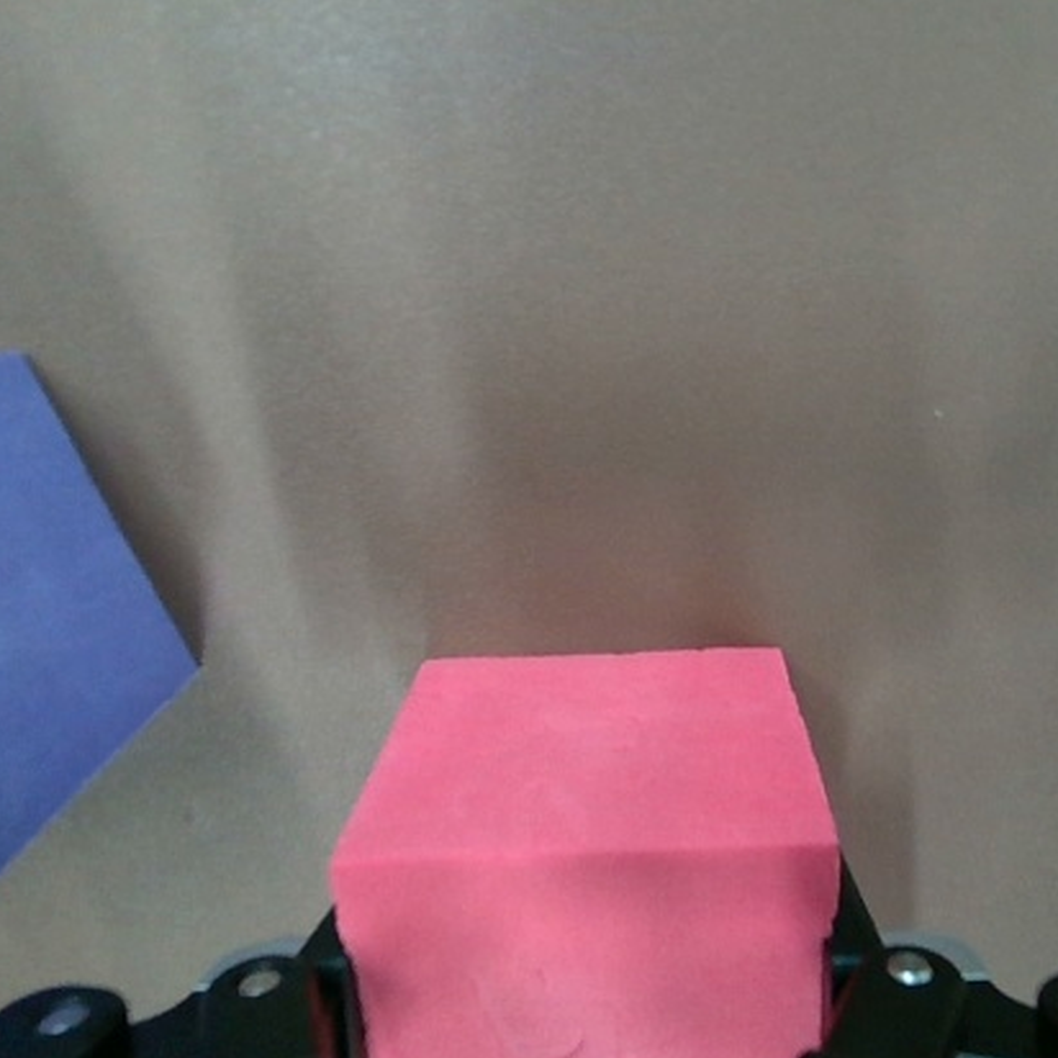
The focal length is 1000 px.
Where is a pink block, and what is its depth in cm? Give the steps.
Pixel: (584, 866)
Edges: (332, 885), (835, 885)
Span in pixels = 835 − 332 = 503 px
True span ≈ 5.9 cm
Distance = focal length × true span / span in pixels = 1000 × 5.9 / 503 = 11.7 cm
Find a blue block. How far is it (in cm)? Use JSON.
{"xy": [14, 645], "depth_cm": 13.3}
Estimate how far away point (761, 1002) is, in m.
0.118
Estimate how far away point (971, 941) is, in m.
0.189
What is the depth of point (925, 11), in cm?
14.7
